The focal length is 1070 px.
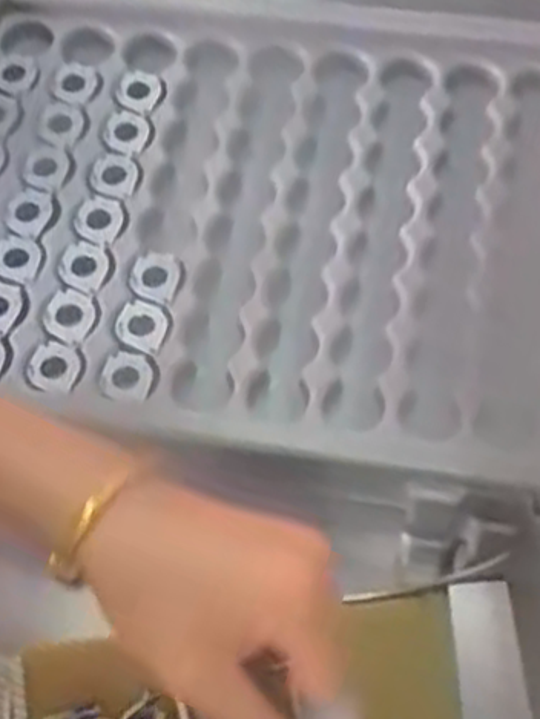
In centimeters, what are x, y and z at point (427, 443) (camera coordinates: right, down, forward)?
(7.0, 3.8, 47.4)

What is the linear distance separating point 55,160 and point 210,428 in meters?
0.192

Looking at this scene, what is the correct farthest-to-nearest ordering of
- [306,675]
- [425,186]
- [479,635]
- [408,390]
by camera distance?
[425,186] → [408,390] → [479,635] → [306,675]

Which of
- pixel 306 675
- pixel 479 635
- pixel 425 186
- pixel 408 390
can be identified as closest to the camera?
pixel 306 675

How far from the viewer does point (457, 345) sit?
51.6 centimetres

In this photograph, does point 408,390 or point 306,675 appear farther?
point 408,390

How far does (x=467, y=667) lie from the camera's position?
44.0 cm

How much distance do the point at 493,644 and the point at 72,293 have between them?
27.0cm

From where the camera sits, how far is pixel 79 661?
0.464m

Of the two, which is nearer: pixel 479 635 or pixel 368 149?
pixel 479 635

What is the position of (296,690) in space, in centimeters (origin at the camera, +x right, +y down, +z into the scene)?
(0.8, 10.4, 32.5)

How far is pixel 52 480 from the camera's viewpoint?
35.8 centimetres

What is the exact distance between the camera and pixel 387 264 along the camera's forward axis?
55.4 cm

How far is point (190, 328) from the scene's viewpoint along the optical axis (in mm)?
538

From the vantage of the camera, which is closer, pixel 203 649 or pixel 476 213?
pixel 203 649

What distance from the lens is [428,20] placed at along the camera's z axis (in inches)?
25.30

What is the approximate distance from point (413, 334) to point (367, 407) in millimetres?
43

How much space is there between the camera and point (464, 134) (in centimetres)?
59.1

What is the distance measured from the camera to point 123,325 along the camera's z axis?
1.740 ft

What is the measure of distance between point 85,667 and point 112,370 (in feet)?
0.468

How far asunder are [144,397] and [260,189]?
145 mm

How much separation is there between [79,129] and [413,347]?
0.232 m

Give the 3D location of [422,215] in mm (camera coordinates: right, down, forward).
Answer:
(80, -74, 567)
